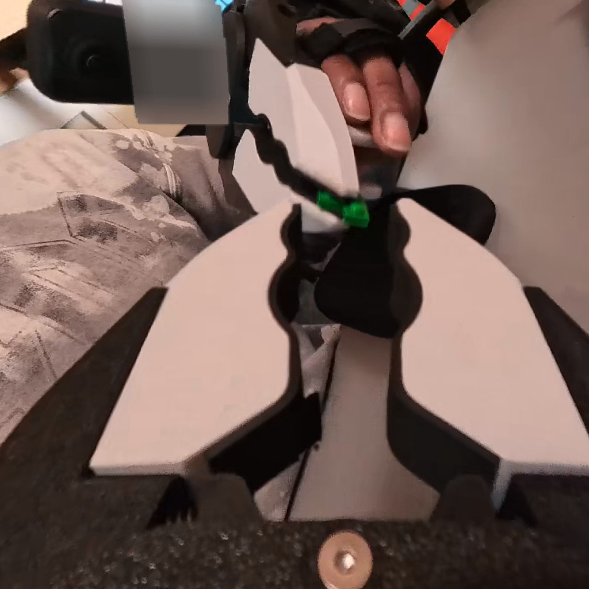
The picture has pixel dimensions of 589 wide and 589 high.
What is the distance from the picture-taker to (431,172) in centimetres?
41.0

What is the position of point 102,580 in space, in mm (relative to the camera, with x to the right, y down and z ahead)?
(-19, 29, 55)

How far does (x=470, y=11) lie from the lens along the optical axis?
667 mm

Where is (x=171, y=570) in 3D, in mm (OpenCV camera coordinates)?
(-12, 28, 55)

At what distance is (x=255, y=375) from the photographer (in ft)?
0.258

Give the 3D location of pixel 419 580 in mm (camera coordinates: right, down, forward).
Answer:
(13, 29, 51)

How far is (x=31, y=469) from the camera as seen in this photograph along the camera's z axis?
0.070 m

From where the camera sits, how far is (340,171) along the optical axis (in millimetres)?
143

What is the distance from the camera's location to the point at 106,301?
319 mm

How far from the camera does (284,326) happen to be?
0.088 m

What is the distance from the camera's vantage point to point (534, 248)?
0.244m

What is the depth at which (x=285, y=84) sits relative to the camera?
0.523 ft
